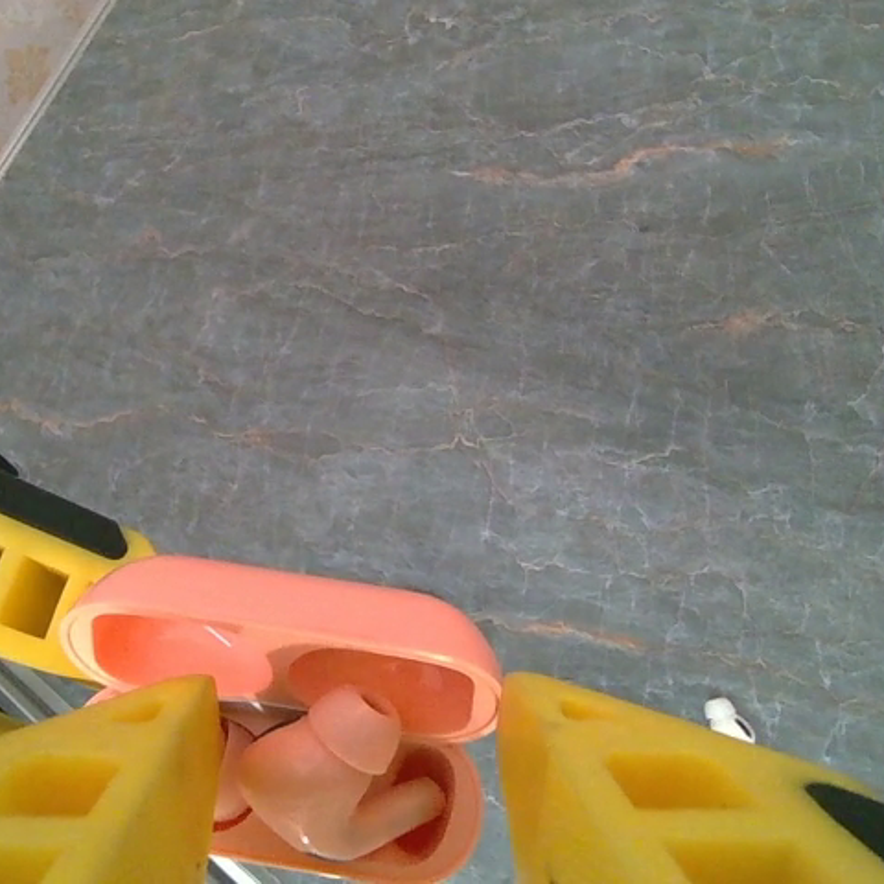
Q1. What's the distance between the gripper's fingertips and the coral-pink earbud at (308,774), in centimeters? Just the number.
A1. 1.2

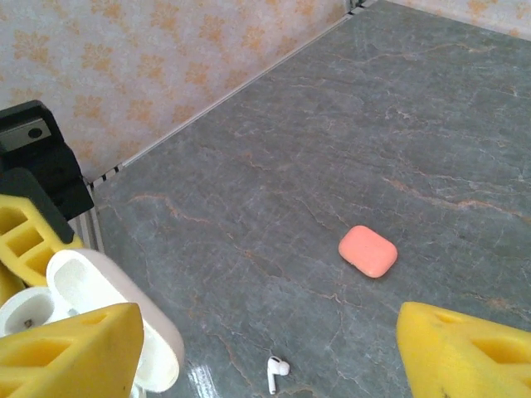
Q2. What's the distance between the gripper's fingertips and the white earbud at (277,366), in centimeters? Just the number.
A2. 26.9

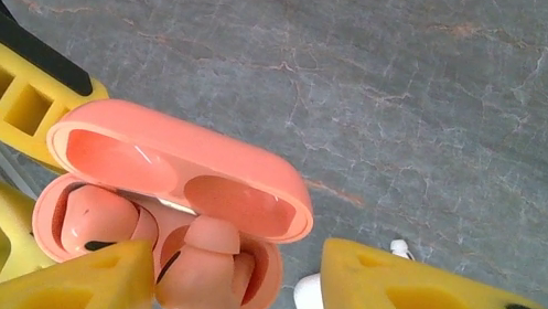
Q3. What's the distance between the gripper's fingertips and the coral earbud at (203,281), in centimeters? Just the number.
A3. 0.9

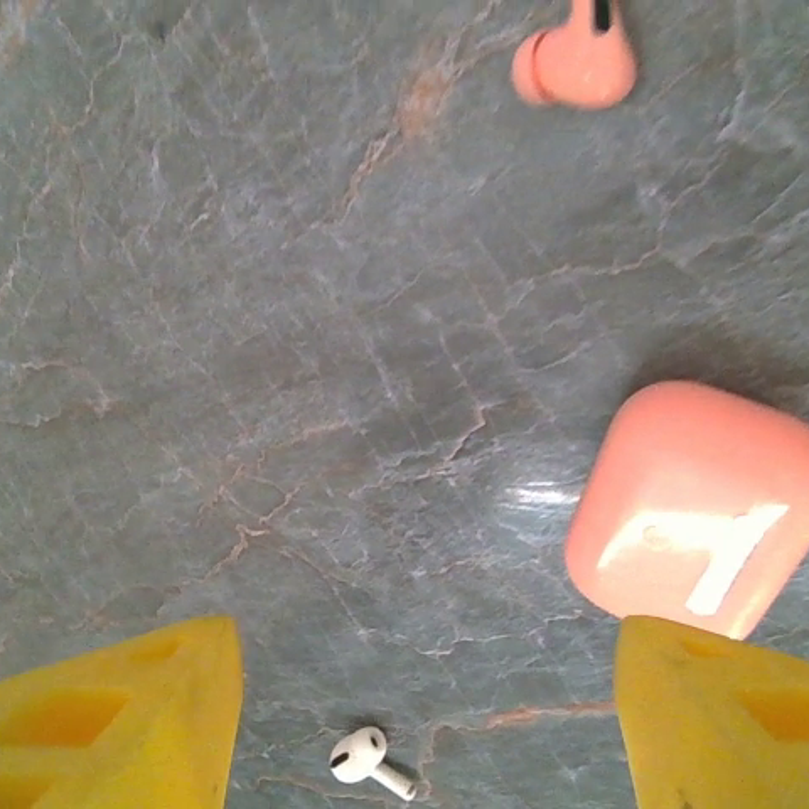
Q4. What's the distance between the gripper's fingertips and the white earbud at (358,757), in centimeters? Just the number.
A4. 17.1

